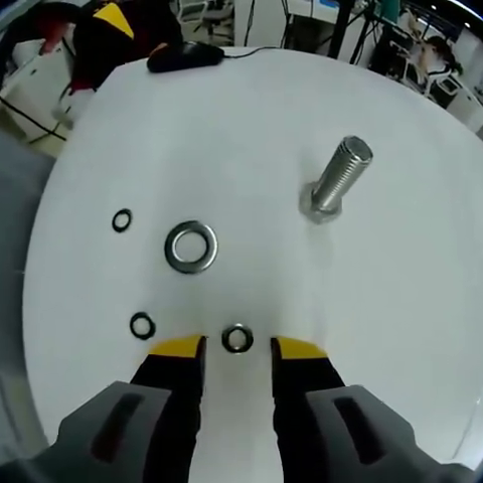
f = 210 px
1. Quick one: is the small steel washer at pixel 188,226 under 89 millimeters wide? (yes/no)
Yes.
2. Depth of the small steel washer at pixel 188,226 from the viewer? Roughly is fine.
About 143 millimeters.
